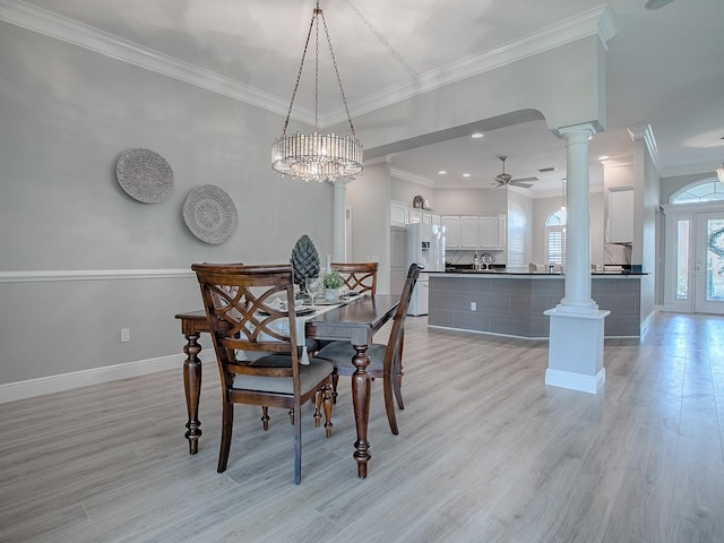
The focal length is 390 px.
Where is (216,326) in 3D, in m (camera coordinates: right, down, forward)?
(-0.68, 0.26, 1.80)

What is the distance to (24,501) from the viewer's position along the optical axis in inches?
64.0

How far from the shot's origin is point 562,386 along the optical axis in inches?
124

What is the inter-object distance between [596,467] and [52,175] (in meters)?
4.08

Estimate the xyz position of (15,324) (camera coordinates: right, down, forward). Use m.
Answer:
(-2.56, 0.39, 2.85)

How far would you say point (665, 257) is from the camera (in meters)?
7.75

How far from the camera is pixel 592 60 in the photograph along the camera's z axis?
2.96 m

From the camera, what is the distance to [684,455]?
2.03m

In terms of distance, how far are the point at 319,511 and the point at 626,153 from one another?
23.6ft

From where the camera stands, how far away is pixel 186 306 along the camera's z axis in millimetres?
3777

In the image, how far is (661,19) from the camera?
299 centimetres

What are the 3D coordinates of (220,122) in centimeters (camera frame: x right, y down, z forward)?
(-146, -153, 399)

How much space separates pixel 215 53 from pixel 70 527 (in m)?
3.58

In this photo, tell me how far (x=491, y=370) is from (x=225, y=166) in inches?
131

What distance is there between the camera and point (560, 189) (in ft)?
30.6

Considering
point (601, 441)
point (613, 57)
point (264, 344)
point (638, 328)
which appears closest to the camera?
point (264, 344)

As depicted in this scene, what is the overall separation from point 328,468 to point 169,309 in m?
2.50

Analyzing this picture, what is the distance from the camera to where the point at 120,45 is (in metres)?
3.30

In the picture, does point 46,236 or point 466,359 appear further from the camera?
point 466,359

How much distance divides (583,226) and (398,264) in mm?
4287

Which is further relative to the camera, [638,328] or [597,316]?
[638,328]

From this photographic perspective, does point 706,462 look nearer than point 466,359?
Yes

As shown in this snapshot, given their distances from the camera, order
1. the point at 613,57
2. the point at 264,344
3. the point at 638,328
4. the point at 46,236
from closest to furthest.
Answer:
1. the point at 264,344
2. the point at 46,236
3. the point at 613,57
4. the point at 638,328
